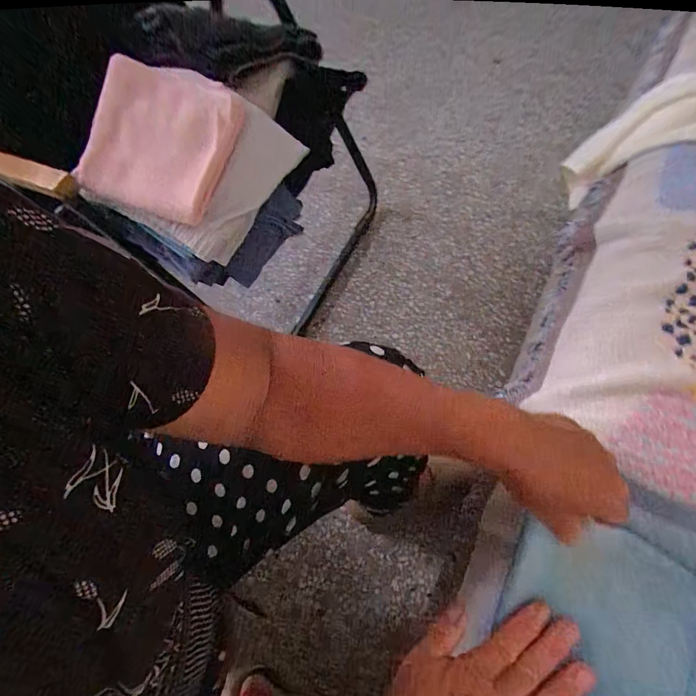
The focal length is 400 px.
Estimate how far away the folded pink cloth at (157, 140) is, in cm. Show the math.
Opposite edges: (184, 70), (136, 210)
True size ≈ 18.2 cm
Size in pixels = √((184 − 136)² + (210 − 70)²) = 148 px
Distance = focal length × true size / size in pixels = 400 × 18.2 / 148 = 49.2 cm
